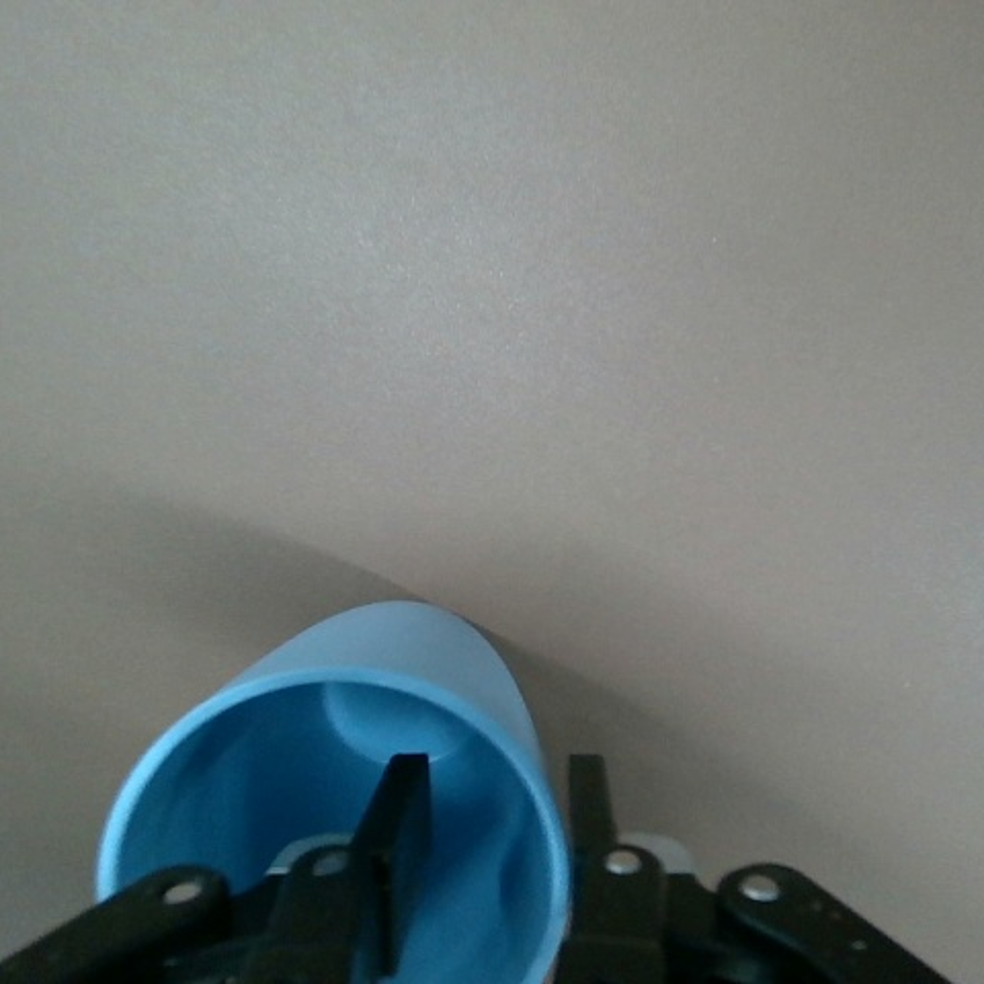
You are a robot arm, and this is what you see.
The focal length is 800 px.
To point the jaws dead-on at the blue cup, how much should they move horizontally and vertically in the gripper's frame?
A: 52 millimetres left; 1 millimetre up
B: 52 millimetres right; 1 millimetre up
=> A: 52 millimetres left; 1 millimetre up
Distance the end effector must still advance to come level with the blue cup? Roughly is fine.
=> 14 millimetres
